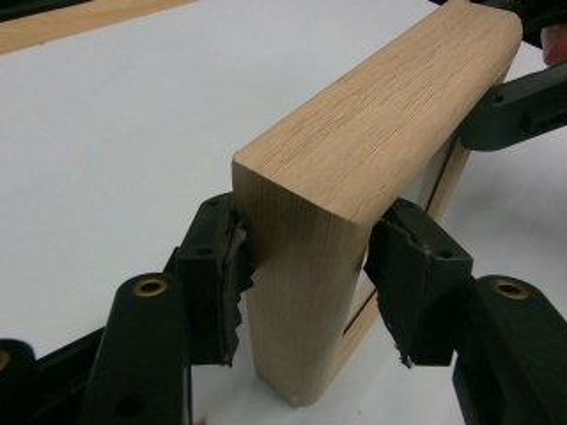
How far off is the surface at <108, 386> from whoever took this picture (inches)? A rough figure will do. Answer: around 2in
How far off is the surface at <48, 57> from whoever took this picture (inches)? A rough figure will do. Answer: around 12in
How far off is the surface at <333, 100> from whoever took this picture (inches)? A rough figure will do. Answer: around 4in
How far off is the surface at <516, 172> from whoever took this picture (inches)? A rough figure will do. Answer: around 11in
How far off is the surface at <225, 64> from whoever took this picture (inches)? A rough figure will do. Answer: around 13in
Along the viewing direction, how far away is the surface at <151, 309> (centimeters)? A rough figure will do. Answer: around 6cm
